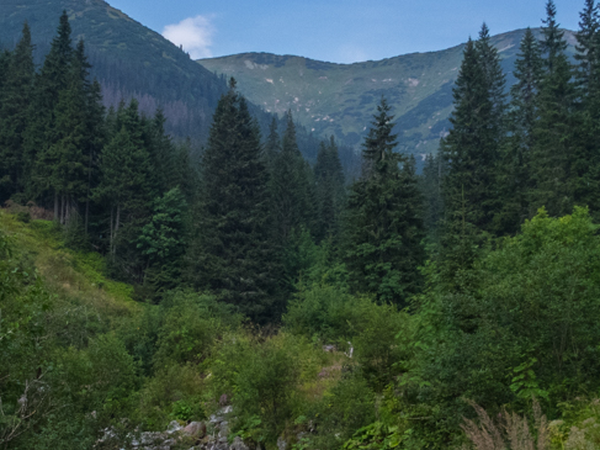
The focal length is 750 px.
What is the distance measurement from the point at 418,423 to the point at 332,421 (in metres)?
5.01

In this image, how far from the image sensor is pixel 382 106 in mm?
52736

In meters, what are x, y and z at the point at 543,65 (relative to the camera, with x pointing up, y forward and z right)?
(11.85, 57.61, 18.25)

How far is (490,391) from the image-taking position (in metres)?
15.6

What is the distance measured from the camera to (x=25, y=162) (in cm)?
6330

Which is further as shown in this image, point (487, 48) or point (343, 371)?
point (487, 48)

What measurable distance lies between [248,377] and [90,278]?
28963mm

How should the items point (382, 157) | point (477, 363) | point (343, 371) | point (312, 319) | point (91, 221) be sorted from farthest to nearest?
1. point (91, 221)
2. point (382, 157)
3. point (312, 319)
4. point (343, 371)
5. point (477, 363)

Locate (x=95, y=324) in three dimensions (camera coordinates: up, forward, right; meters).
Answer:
(-3.31, 24.32, -6.77)

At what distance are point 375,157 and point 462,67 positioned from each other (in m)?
11.6

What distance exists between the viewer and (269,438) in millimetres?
26345

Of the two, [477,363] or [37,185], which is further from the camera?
[37,185]

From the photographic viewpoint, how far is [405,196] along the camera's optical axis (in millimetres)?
48226

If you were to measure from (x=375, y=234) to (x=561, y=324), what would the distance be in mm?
31418

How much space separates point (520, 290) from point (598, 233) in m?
12.9

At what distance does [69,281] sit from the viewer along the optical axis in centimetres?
4836

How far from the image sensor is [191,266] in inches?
2111

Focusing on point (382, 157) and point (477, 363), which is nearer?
point (477, 363)

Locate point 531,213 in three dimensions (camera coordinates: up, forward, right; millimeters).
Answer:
(597, 44867, 13641)

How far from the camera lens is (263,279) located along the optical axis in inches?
2113

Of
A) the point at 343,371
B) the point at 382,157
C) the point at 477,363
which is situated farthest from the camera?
the point at 382,157

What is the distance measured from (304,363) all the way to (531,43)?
40836 mm

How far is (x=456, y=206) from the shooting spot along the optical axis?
48446 mm
